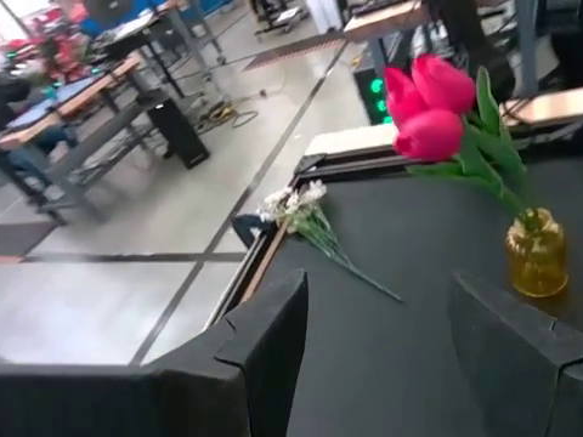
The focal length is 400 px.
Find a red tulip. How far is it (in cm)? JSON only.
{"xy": [445, 84], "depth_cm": 24.6}
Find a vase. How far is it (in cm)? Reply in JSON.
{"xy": [536, 242], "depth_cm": 40.6}
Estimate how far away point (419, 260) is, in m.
0.560
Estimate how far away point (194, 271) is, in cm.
234.5
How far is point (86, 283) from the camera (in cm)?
271.7
